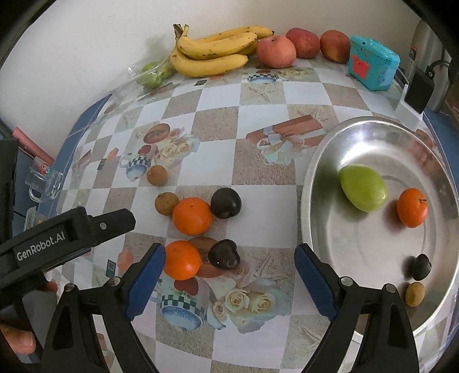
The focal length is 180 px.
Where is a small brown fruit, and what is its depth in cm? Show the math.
Pixel: (166, 201)
Edge pixels: (159, 213), (171, 192)
Size in pixels = √((171 - 159)² + (213 - 192)²) = 24 px
Actual size ≈ 2.5 cm
Depth = focal length × actual size / size in pixels = 180 × 2.5 / 24 = 18.8 cm
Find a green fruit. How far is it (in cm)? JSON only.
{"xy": [362, 184], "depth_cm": 11.8}
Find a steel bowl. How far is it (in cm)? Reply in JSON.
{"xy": [370, 248], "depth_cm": 12.2}
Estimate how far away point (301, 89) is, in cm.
21.2
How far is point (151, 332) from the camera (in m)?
0.139
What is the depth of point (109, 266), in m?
0.183
